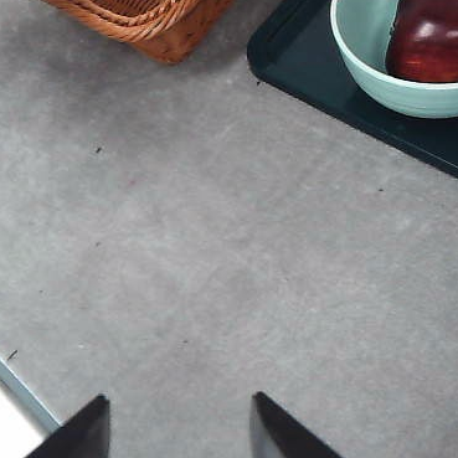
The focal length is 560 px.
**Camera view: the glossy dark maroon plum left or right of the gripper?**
Looks like right.

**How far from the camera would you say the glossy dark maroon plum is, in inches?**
Depth: 11.5 inches.

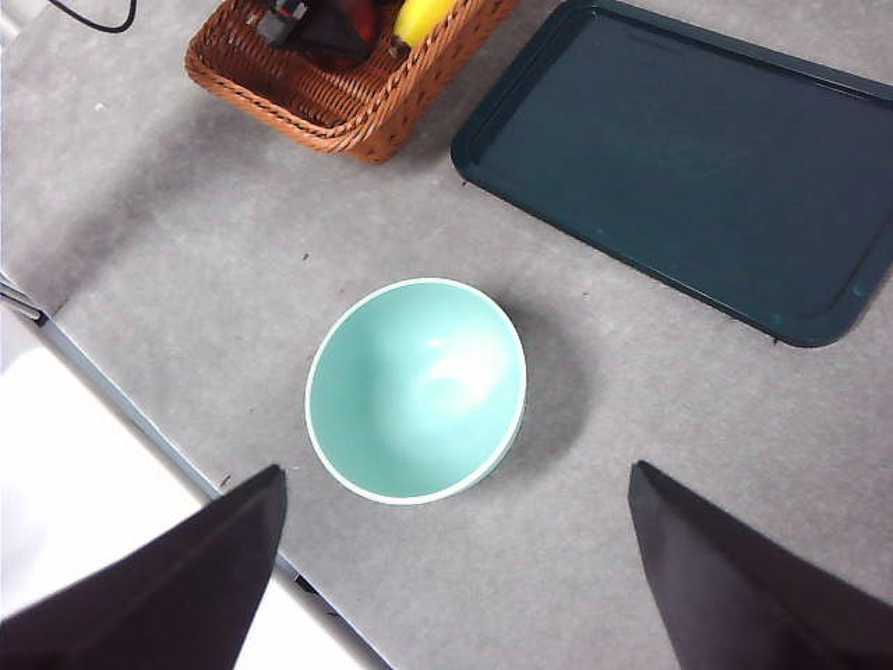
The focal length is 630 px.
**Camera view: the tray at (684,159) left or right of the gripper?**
Looks like right.

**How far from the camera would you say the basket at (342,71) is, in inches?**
Depth: 19.1 inches.

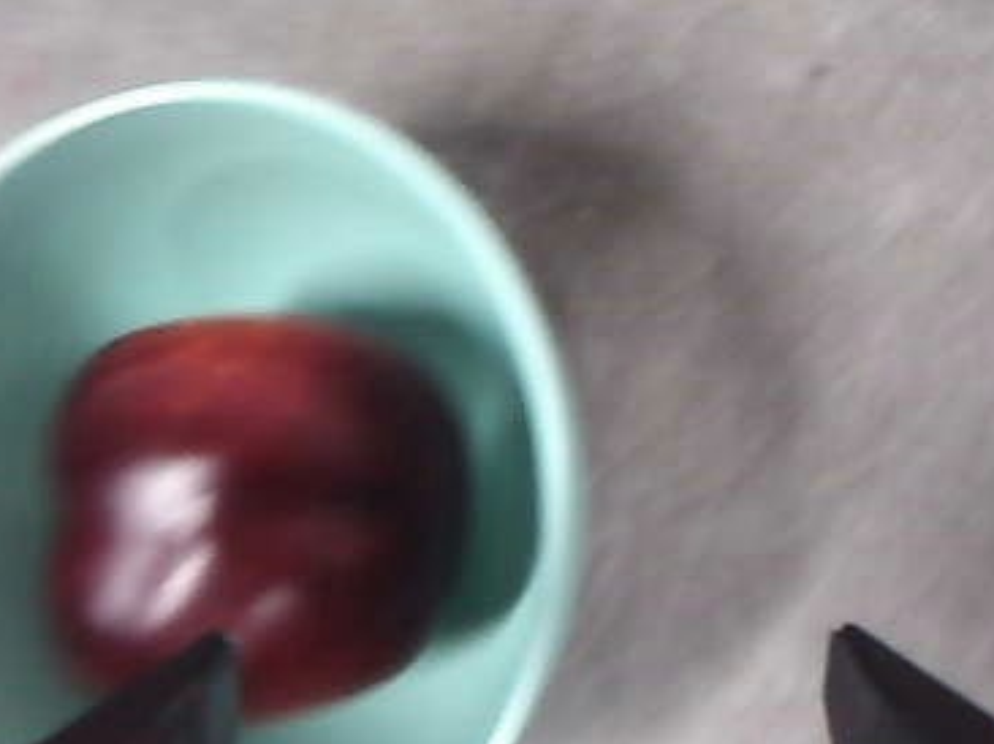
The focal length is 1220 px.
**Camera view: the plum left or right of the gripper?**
Looks like left.

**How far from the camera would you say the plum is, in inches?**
Depth: 6.6 inches.

